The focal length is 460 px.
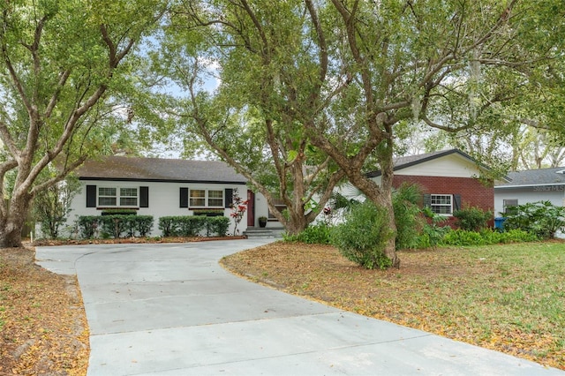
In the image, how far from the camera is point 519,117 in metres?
8.97

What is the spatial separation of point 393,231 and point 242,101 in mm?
4491

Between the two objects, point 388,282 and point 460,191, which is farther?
point 460,191

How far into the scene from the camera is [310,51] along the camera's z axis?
37.7 ft

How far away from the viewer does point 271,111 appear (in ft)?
31.9

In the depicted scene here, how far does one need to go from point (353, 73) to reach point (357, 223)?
3305 mm

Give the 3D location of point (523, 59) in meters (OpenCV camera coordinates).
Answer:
(4.16, -2.22, 7.93)

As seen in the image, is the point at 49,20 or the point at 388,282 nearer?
the point at 388,282

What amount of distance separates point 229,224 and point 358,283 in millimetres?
13769

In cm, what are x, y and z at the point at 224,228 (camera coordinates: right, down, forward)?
(-264, 183, 2091)

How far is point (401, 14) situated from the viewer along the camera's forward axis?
8477mm

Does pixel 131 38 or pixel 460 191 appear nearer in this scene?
pixel 131 38

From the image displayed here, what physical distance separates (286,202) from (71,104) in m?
7.78

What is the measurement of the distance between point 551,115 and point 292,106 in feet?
15.1

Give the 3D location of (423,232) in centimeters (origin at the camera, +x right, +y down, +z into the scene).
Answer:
(475, 150, 1546)

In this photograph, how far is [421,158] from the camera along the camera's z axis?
755 inches

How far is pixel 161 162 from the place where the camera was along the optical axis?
75.4 ft

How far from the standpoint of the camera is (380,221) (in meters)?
9.47

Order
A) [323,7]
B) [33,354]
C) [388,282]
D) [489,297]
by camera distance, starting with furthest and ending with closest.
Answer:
[323,7] → [388,282] → [489,297] → [33,354]

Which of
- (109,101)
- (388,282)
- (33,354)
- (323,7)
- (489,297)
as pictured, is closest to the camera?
(33,354)

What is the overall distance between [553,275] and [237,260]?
23.9ft

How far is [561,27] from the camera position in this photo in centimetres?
689

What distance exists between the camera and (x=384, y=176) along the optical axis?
34.1 ft
